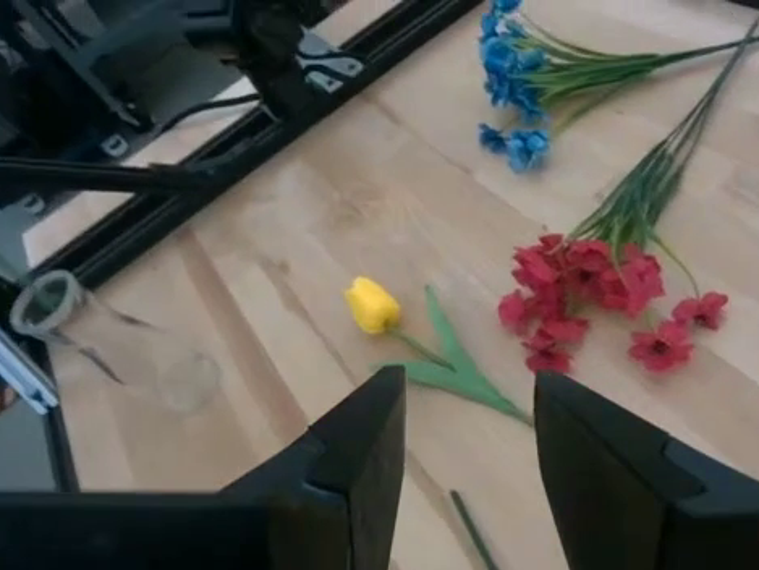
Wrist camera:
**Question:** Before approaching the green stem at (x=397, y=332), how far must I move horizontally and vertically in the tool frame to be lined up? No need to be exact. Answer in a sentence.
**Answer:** To center the green stem at (x=397, y=332) on the tool axis, the gripper moves 0.03 m to the left and 0.11 m down.

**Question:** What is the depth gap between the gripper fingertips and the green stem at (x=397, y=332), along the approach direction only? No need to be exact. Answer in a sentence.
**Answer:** For the fingertips to be even with the green stem at (x=397, y=332), the arm must advance 0.27 m.

